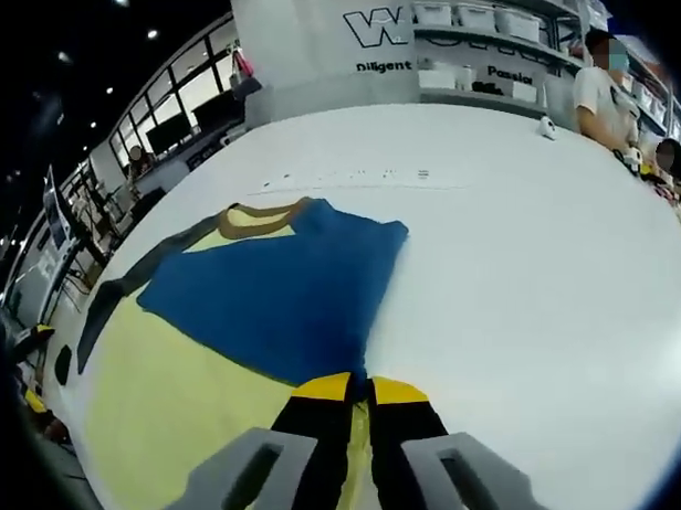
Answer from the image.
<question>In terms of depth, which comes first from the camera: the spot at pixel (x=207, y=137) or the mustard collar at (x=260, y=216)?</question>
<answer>mustard collar at (x=260, y=216)</answer>
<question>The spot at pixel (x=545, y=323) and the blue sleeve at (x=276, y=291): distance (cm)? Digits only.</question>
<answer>20.1</answer>
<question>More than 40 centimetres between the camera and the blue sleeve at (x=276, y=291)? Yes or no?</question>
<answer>no</answer>
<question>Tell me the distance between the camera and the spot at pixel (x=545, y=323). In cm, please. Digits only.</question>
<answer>11.0</answer>
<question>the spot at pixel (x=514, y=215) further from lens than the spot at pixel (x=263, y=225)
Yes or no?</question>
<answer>no</answer>
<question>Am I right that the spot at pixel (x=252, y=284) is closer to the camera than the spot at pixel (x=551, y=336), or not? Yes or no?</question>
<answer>no</answer>
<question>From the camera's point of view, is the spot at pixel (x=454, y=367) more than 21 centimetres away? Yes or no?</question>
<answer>no</answer>
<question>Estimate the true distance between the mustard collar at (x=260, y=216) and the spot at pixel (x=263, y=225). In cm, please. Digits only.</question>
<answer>2.7</answer>
